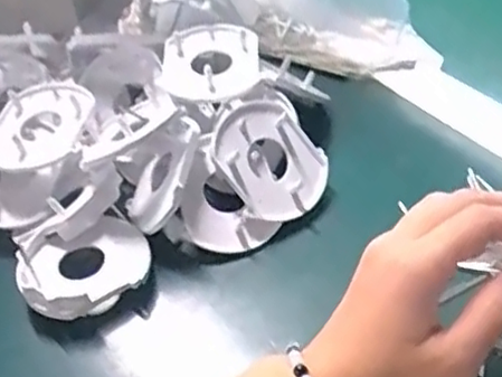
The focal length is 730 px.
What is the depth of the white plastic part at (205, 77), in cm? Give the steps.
Edges: (162, 63), (259, 63)
Actual span ~ 5.9 cm
Span in the image = 259 - 162 = 97 px
Depth = focal length * actual span / span in the image = 730 * 5.9 / 97 = 44.4 cm
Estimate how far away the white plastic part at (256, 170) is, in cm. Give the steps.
Edges: (224, 109), (309, 211)
Actual span ~ 7.7 cm
Span in the image = sqrt((309 - 224)**2 + (211 - 109)**2) = 133 px
Depth = focal length * actual span / span in the image = 730 * 7.7 / 133 = 42.3 cm
